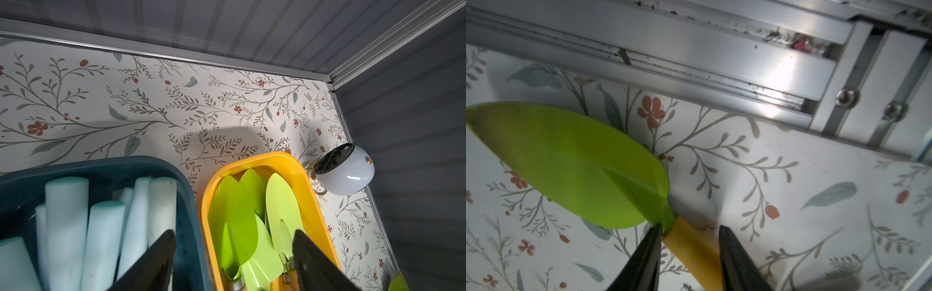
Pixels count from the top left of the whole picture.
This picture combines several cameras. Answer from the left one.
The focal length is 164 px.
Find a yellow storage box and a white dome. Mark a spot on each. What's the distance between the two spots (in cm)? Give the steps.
Yellow storage box: pixel (297, 164), depth ≈ 23.7 cm
White dome: pixel (350, 174), depth ≈ 25.4 cm
Difference across the image ≈ 9.0 cm
Depth difference = 25.4 - 23.7 = 1.7 cm
Distance = sqrt(difference across the image^2 + depth difference^2) = sqrt(9.0^2 + 1.7^2) = 9.2 cm
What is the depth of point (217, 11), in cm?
26.2
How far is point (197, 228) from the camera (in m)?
0.158
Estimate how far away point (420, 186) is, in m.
0.381
